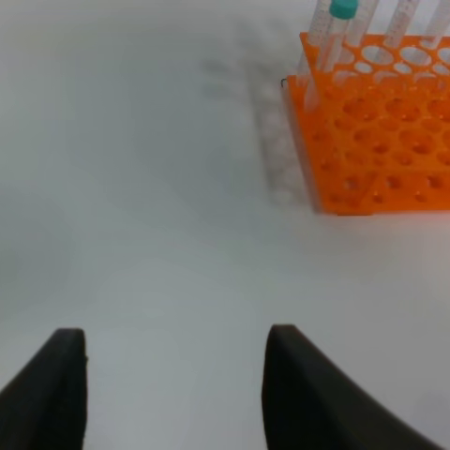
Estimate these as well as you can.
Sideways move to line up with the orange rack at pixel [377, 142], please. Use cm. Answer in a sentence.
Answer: To be in line with the orange rack at pixel [377, 142], the fingertips should slide 14.5 centimeters right.
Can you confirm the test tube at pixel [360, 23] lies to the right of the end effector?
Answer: yes
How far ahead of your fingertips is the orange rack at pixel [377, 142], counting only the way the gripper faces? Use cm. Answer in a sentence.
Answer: For the fingertips to be even with the orange rack at pixel [377, 142], the arm must advance 28.1 centimeters.
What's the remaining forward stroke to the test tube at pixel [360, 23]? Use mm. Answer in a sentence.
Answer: In the pointing direction, the distance still to close between the jaws and the test tube at pixel [360, 23] is 333 millimeters.
